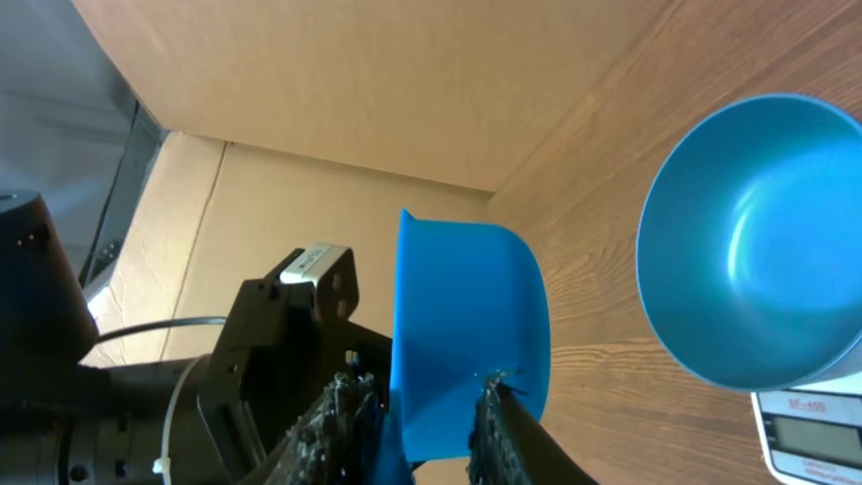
I want a half-size crop that includes the part of the blue bowl seen at 749,233. Which half do I discard, right or left? Answer in JSON.
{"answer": "left"}
Hooking the white scale seen at 806,415 and towing it rightward across the picture would take it which way, toward the centre or away from the centre? Answer in JSON.
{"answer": "away from the centre"}
Would cropping away the right half of this picture keep the part of the white scale seen at 806,415 in view? Answer in JSON.
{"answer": "no"}
The blue bowl seen at 749,233 would linger in the frame longest under a pan in which direction, left or right? Answer in JSON.
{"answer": "right"}
